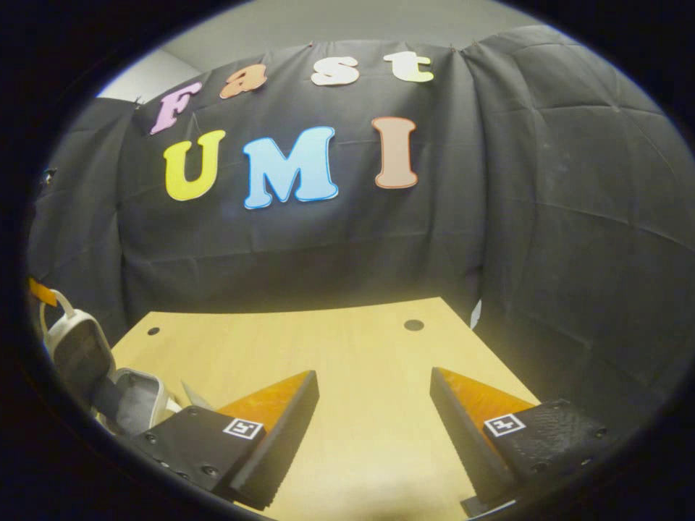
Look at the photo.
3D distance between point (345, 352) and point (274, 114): 96.6 centimetres.
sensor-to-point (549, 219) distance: 42.9 centimetres.
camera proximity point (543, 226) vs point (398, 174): Point (543, 226).
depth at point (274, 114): 71.3 centimetres.
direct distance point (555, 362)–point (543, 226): 44.7 centimetres.
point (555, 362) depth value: 38.5 centimetres.
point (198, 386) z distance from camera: 35.7 centimetres.
